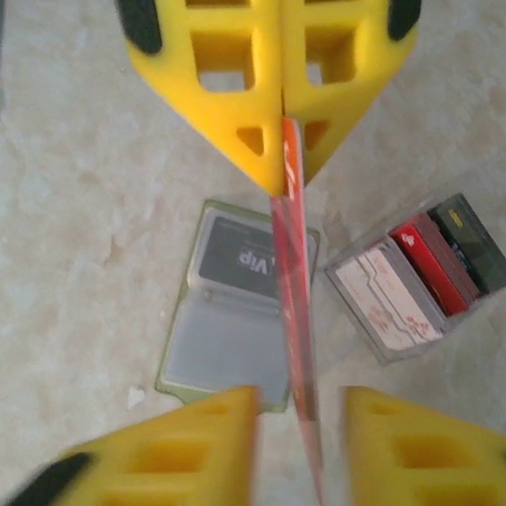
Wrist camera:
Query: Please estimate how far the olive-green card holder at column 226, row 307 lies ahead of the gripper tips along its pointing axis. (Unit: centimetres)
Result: Around 22.6 cm to go.
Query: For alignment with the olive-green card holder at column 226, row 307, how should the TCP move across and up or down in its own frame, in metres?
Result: It's 0.057 m to the left and 0.127 m down.
